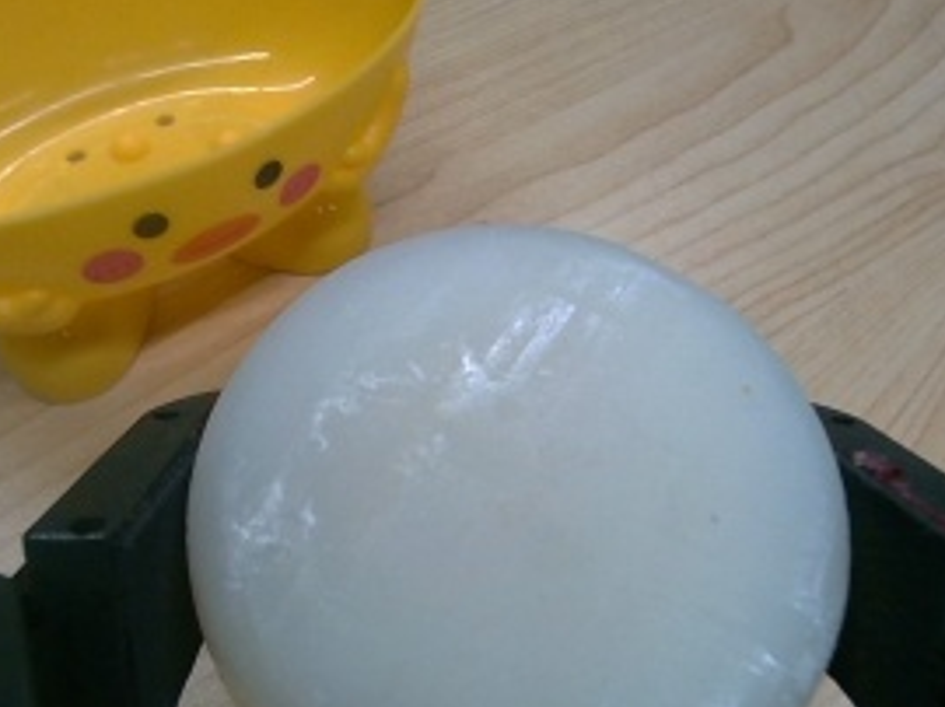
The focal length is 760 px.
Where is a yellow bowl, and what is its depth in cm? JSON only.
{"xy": [5, 145], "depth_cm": 16.0}
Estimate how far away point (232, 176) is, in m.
0.122
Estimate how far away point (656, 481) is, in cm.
6.3
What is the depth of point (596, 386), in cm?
6.5
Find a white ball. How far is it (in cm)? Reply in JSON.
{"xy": [523, 533], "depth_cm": 6.1}
